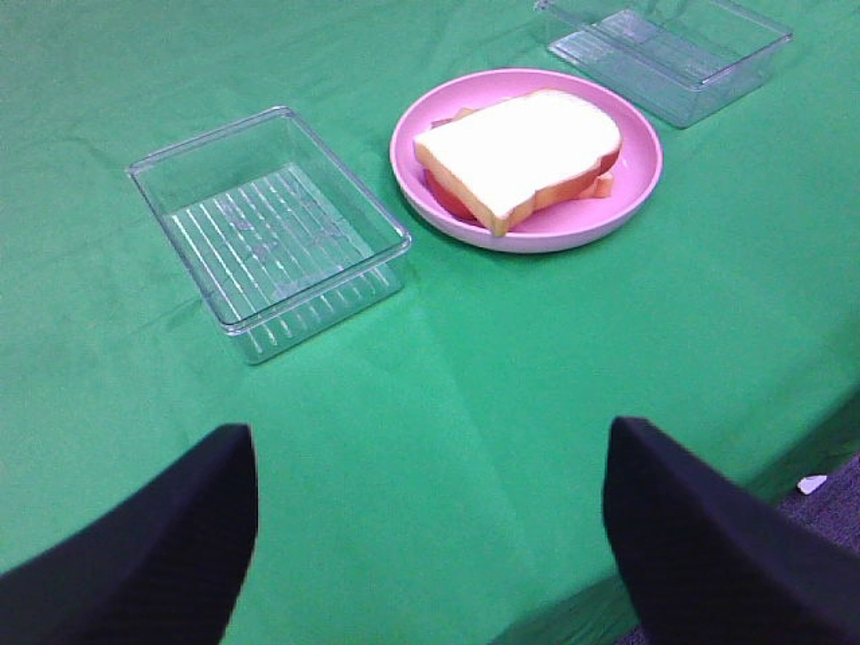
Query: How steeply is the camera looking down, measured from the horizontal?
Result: 52 deg
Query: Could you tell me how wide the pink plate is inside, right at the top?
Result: 19 cm
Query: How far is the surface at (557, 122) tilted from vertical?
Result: 87 deg
